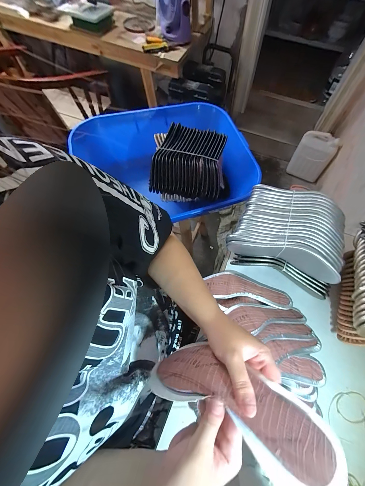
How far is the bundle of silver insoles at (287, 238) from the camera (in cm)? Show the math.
Endpoints: (226, 238), (340, 275)
Real size ≈ 27.7 cm
Size in the image = √((340 − 226)² + (275 − 238)²) = 120 px
Focal length ≈ 190 px
Depth = focal length × real size ÷ size in the image = 190 × 27.7 ÷ 120 = 43.9 cm
